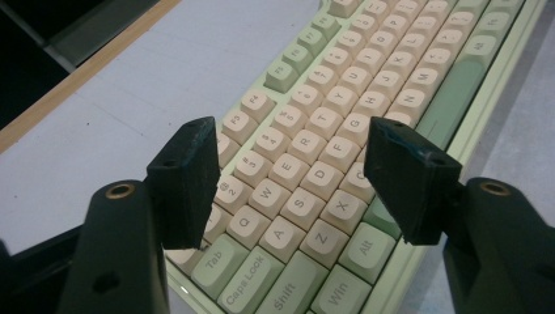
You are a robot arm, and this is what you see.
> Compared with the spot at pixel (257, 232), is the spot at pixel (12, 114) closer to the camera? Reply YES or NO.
NO
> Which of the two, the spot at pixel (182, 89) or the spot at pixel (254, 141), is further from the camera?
the spot at pixel (182, 89)
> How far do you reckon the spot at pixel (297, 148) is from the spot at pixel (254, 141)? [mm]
29 mm
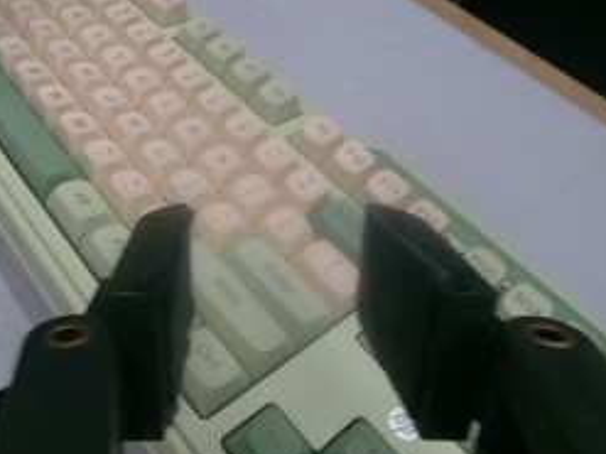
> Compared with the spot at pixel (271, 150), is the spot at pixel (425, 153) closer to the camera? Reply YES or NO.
NO
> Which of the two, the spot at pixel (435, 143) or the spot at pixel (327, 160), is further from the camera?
the spot at pixel (435, 143)
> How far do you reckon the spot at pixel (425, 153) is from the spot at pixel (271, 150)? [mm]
129 mm
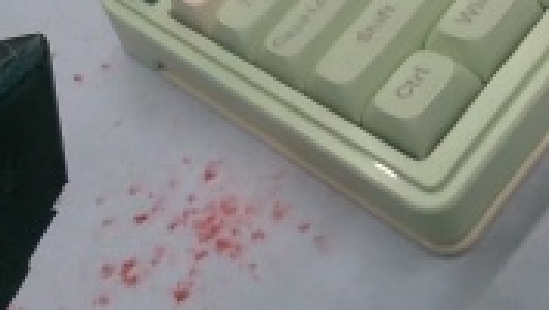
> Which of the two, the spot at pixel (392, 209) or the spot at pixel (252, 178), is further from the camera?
the spot at pixel (252, 178)
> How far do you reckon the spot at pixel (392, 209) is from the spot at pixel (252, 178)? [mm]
50 mm
